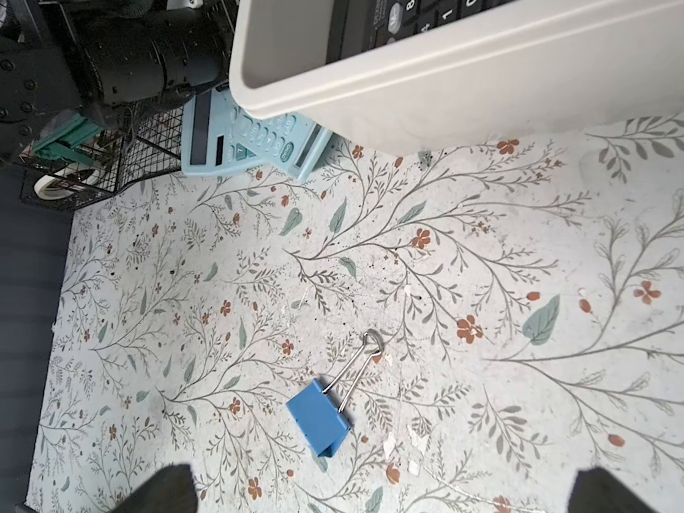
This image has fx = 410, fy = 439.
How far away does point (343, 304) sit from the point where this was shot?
36.6 centimeters
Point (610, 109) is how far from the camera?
21.9 centimeters
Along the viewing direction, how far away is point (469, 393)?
27.9 centimeters
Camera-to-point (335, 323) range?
36.7 centimeters
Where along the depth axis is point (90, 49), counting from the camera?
30.2 centimeters
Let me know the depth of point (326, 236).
39.1 centimeters
